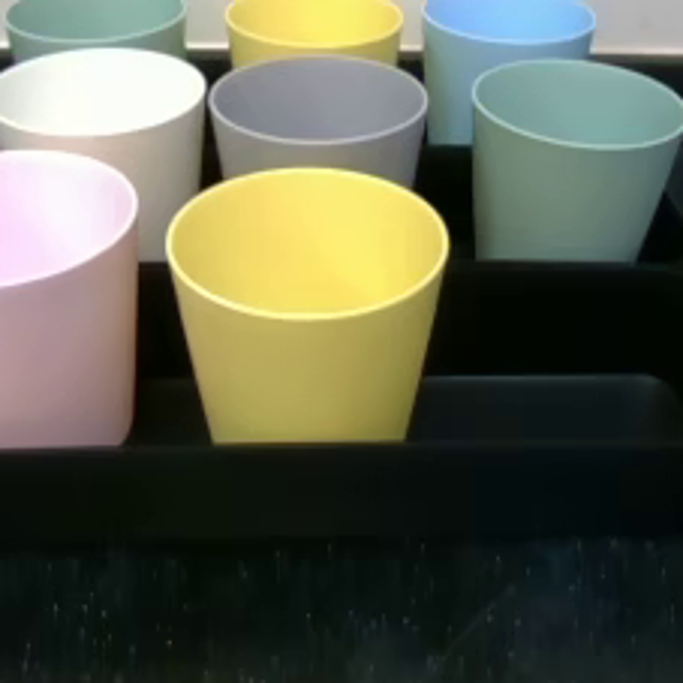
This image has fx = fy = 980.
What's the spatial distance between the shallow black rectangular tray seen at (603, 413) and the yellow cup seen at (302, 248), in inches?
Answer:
4.7in
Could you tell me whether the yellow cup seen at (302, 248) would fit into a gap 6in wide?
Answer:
yes
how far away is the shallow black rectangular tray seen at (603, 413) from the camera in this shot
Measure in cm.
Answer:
33.2cm
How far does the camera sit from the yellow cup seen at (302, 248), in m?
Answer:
0.296m
